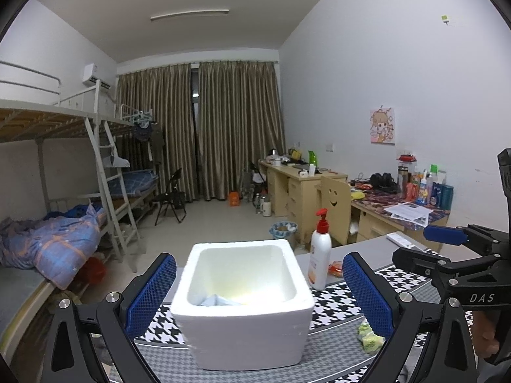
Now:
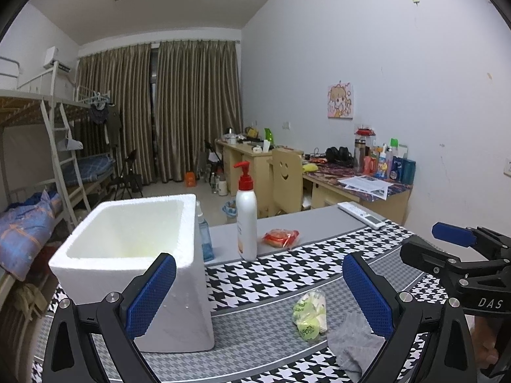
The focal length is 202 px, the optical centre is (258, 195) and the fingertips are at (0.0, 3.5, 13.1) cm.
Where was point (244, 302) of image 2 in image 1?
[319, 325]
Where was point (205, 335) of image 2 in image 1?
[299, 353]
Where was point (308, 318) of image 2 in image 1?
[372, 335]
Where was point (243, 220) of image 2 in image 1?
[319, 258]
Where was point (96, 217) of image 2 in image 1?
[198, 259]
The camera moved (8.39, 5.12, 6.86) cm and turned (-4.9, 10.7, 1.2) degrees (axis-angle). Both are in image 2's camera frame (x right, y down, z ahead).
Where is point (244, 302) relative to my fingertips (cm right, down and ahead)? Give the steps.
In image 1: (319, 325)
Lens distortion: too large to triangulate
Depth by eye ~ 29.8 cm
Right of the camera ~ -2.4 cm
Down from the camera ~ 17.7 cm
Offset = (right, down, depth) - fingertips = (-2.4, 17.7, 29.8) - (0.0, 3.5, 13.1) = (-2.4, 14.2, 16.7) cm
If I closed now, would that point be between the fingertips? no
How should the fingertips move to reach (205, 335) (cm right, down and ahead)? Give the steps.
In image 1: (299, 353)
Lens distortion: too large to triangulate
Depth by eye ~ 19.0 cm
Right of the camera ~ -6.3 cm
Down from the camera ~ 16.6 cm
Offset = (right, down, depth) - fingertips = (-6.3, 16.6, 19.0) - (0.0, 3.5, 13.1) = (-6.3, 13.1, 5.9) cm
If I closed now, would that point be between the fingertips? no
